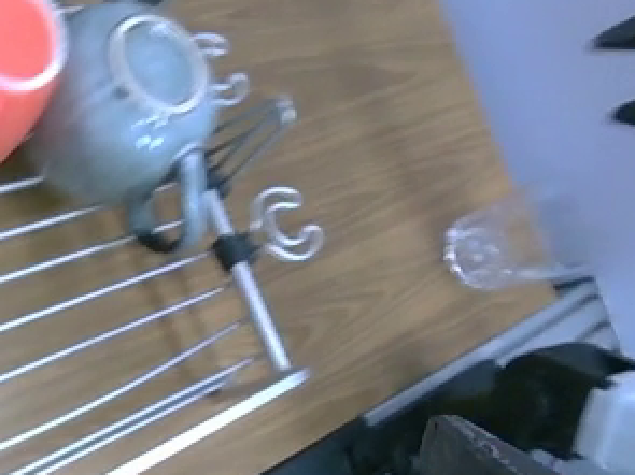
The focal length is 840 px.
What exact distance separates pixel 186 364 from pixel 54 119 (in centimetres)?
19.5

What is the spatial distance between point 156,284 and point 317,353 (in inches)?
5.70

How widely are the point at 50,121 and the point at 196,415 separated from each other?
0.217m

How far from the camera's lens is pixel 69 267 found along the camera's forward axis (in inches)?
19.50

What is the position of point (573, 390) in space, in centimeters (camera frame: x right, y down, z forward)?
(16.3, 9.9, 56.1)

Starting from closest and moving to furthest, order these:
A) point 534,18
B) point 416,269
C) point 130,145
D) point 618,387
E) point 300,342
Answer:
point 130,145 < point 618,387 < point 300,342 < point 416,269 < point 534,18

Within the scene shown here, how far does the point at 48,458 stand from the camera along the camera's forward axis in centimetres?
44.4

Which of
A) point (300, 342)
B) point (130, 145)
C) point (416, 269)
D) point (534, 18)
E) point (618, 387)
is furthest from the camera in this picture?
point (534, 18)

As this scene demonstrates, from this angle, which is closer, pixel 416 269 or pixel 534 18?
pixel 416 269

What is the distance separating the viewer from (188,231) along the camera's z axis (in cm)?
43.8

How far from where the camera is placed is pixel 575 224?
0.904m

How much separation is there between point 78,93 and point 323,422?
31.3cm

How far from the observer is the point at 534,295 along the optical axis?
83.8 centimetres

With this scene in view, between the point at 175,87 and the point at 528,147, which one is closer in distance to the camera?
the point at 175,87

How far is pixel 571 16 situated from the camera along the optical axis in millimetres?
860

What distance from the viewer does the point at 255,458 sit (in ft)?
1.810

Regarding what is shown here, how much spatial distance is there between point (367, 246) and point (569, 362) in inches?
7.40

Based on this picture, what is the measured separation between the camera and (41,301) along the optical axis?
476mm

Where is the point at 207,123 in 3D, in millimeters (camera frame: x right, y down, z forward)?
(-58, -59, 441)

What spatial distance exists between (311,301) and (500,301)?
0.237m

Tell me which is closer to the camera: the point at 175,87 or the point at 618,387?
the point at 175,87

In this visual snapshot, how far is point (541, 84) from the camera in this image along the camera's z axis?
0.894 m

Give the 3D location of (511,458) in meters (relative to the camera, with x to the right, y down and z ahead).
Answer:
(0.027, 0.032, 0.123)
